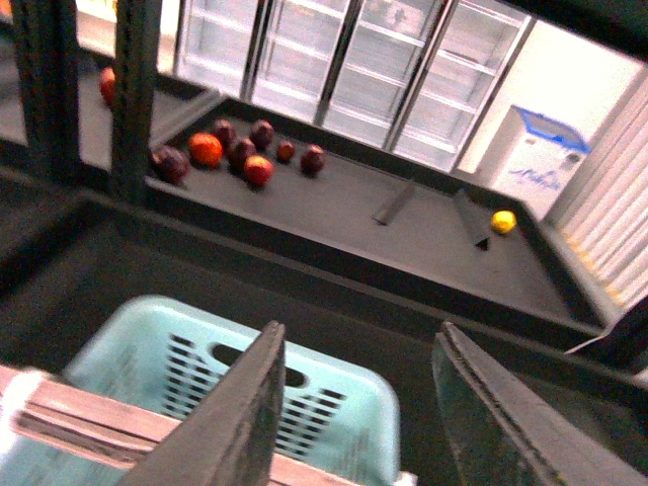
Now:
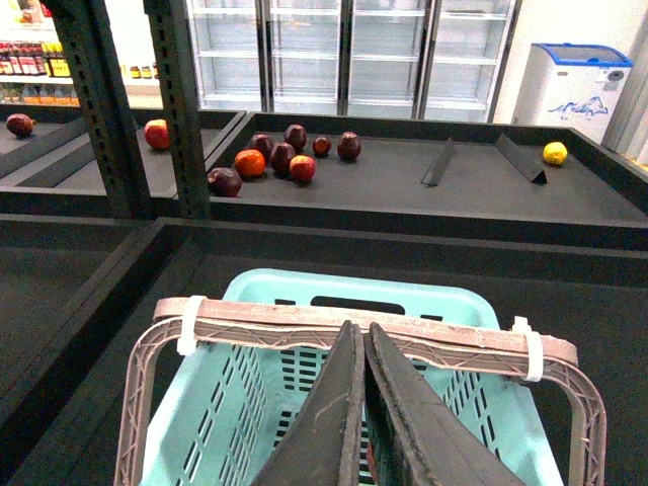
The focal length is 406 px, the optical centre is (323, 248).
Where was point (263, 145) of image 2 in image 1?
[225, 135]
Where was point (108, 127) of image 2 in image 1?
[45, 76]
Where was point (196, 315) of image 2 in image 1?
[28, 400]
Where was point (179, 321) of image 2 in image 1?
[1, 403]
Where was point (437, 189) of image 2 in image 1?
[386, 230]
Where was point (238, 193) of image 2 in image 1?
[184, 180]
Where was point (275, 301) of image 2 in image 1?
[172, 337]
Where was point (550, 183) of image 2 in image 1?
[491, 251]
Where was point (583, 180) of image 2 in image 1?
[520, 256]
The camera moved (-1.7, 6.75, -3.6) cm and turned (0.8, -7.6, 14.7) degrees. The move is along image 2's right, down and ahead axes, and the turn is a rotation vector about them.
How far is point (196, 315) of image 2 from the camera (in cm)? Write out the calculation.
Same point in image 1: (28, 400)
Lens distortion: small
Corrected for the turn = (28, 400) rotated by (-0.8, 7.6, -14.7) degrees = (145, 454)
Parallax in y = 454 − 315 = 139 px
Pixels from centre = 454 − 248 = 206 px
Depth = (focal length × move down − pixels from centre × move ahead) ÷ parallax = (406 × 6.75 − 206 × (-3.6)) ÷ 139 = (2740.5 − (-741.6)) ÷ 139 = 3482.1 ÷ 139 = 25.1 cm
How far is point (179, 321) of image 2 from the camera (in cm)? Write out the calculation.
Same point in image 1: (1, 403)
Lens distortion: small
Corrected for the turn = (1, 403) rotated by (-0.8, 7.6, -14.7) degrees = (124, 461)
Parallax in y = 461 − 321 = 140 px
Pixels from centre = 461 − 248 = 213 px
Depth = (focal length × move down − pixels from centre × move ahead) ÷ parallax = (406 × 6.75 − 213 × (-3.6)) ÷ 140 = (2740.5 − (-766.8)) ÷ 140 = 3507.3 ÷ 140 = 25.1 cm
